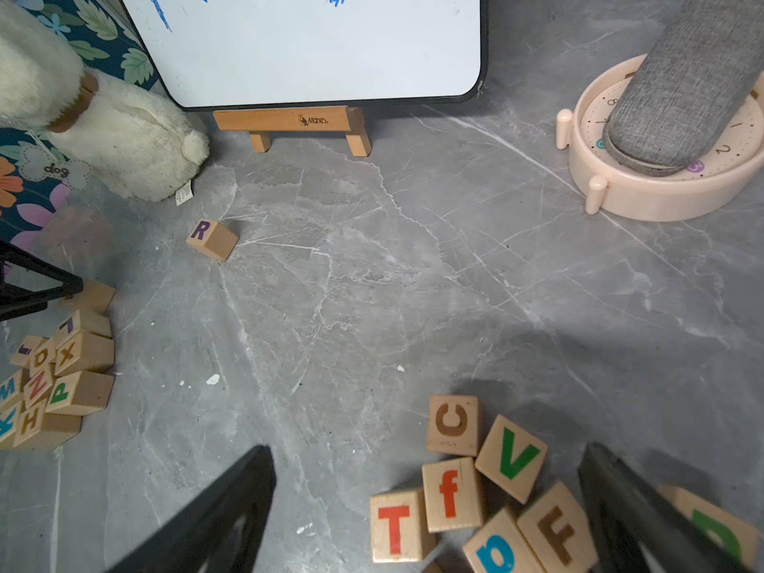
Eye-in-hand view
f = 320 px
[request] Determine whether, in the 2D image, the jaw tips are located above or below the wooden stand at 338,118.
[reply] below
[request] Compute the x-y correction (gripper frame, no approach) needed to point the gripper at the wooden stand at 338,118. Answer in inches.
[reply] left: 3.1 in / up: 3.2 in
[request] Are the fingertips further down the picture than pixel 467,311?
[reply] yes
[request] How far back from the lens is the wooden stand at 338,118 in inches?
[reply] 12.3 in
